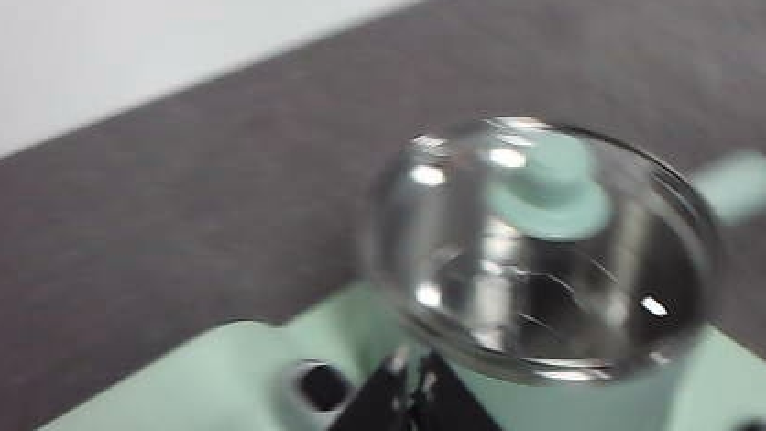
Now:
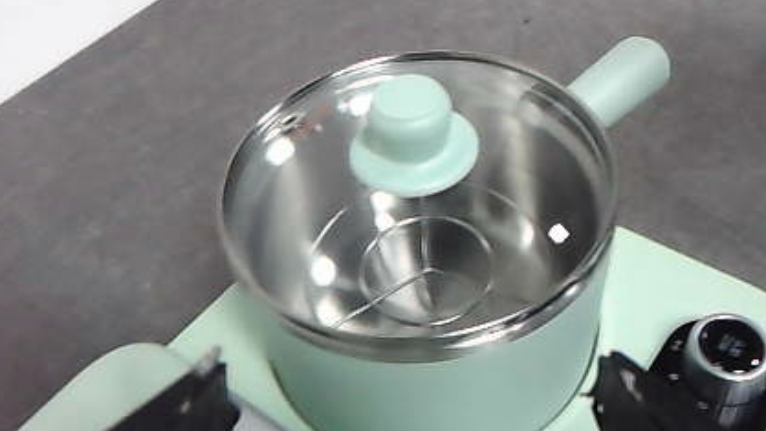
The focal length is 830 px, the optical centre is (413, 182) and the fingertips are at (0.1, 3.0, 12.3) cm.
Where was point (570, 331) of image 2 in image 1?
[645, 400]
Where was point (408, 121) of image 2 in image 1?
[557, 171]
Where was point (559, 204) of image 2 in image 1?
[659, 286]
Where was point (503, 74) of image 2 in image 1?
[635, 159]
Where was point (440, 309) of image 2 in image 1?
[527, 354]
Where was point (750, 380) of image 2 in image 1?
out of view
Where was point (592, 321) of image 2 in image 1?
[663, 401]
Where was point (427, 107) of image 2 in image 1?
[575, 164]
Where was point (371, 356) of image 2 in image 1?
[473, 366]
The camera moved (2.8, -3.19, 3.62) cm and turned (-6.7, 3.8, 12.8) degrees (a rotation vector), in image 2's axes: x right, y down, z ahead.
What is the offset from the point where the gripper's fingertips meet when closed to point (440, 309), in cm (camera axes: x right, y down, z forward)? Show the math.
Match in image 1: (527, 354)
Lens distortion: small
With the camera's turn undone = (527, 354) rotated by (6.7, -3.8, -12.8) degrees = (494, 232)
Parallax in y = 232 - 309 = -77 px
Pixels from centre = 232 - 182 = 50 px
Depth = (focal length × move down - pixels from centre × move ahead) / parallax = (830 × (-3.19) - 50 × 3.62) / (-77) = (-2647.7 - 181) / (-77) = -2828.7 / (-77) = 36.7 cm
Right of the camera = (x - centre x) × depth / focal length = (440 - 413) × 36.7 / 830 = 1.2 cm
Down from the camera = (y - centre y) × depth / focal length = (309 - 182) × 36.7 / 830 = 5.6 cm
Offset = (right, down, depth) - fingertips = (1.2, 5.6, 36.7) - (0.1, 3.0, 12.3) = (1.1, 2.6, 24.4) cm
Would closing now pinch that exact spot? no
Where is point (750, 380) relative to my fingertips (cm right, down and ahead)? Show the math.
Match in image 1: out of view, so can't triangulate
Depth ≈ 33.6 cm
Right of the camera = (x - centre x) × depth / focal length = (750 - 413) × 33.6 / 830 = 13.6 cm
Down from the camera = (y - centre y) × depth / focal length = (380 - 182) × 33.6 / 830 = 8.0 cm
Offset = (right, down, depth) - fingertips = (13.6, 8.0, 33.6) - (0.1, 3.0, 12.3) = (13.5, 5.0, 21.3) cm
Would closing now pinch that exact spot? no
